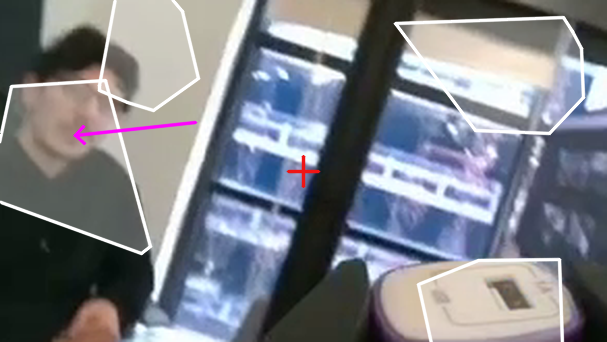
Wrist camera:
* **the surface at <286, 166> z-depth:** 3.50 m
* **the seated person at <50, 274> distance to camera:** 1.38 m
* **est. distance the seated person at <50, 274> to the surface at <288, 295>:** 0.93 m
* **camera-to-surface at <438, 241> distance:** 3.29 m
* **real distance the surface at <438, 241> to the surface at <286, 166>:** 0.86 m
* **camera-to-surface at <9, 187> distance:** 1.41 m
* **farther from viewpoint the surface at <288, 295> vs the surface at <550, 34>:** the surface at <550, 34>
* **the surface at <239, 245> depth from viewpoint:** 3.54 m
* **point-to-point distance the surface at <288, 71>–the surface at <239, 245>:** 0.93 m
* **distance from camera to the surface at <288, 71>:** 3.50 m
